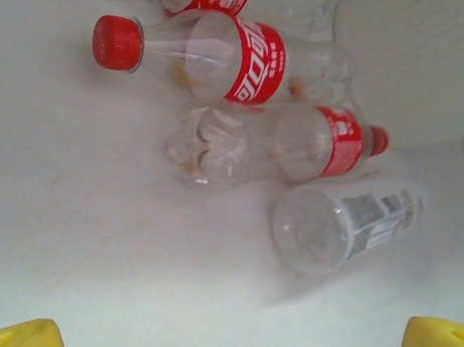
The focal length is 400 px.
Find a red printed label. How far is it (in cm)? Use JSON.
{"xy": [257, 82], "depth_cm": 27.7}
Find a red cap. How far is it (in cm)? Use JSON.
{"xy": [117, 34], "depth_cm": 21.8}
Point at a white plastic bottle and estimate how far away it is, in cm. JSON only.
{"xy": [323, 223], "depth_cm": 28.9}
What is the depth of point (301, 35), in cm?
37.8
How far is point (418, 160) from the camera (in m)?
0.542
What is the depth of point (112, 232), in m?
0.240
